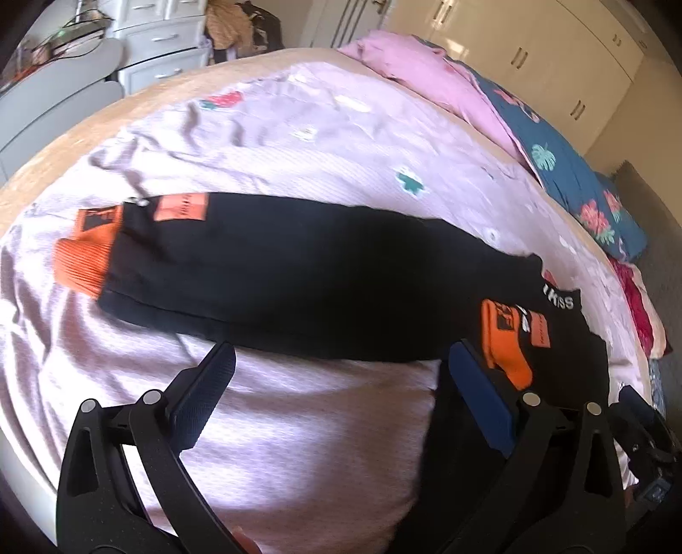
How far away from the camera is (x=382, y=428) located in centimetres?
14.1

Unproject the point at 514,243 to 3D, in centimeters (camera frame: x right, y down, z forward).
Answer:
(27.6, -4.3, 35.0)

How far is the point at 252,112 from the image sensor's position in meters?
0.294

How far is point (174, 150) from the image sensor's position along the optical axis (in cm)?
20.9

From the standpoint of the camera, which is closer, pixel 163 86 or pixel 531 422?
pixel 531 422

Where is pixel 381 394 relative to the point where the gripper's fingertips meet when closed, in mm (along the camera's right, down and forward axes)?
(27, 46, 25)

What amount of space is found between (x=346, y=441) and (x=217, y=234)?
16.5 centimetres

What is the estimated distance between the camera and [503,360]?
0.198 m

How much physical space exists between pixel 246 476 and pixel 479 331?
8.38 inches

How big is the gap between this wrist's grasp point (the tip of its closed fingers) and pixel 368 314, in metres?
0.055

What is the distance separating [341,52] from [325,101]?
93.4 cm

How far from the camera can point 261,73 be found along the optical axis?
1.394 ft

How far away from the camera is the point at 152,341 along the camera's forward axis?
12.4 centimetres

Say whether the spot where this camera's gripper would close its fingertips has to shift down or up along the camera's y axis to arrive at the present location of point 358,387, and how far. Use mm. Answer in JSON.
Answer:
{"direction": "down", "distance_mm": 39}

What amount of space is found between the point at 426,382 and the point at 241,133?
314 millimetres

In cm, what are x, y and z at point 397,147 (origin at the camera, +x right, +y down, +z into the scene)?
(8.6, -19.1, 36.7)

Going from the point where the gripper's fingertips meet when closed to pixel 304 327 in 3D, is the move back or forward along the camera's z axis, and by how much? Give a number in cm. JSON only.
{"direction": "forward", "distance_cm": 3.2}

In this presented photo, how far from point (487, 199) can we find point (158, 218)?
463 mm

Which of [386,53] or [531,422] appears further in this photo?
[386,53]

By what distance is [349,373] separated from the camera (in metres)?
0.158

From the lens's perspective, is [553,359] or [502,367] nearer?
[502,367]

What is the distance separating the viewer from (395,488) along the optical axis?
0.119m

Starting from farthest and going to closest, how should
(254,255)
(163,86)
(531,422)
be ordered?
1. (163,86)
2. (254,255)
3. (531,422)

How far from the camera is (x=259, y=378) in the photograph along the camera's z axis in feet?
0.448

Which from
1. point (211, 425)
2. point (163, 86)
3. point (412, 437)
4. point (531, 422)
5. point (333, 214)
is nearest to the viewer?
point (531, 422)

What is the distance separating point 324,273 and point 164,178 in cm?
17.1

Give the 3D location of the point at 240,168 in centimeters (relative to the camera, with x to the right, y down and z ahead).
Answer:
(-9.6, -9.8, 22.4)
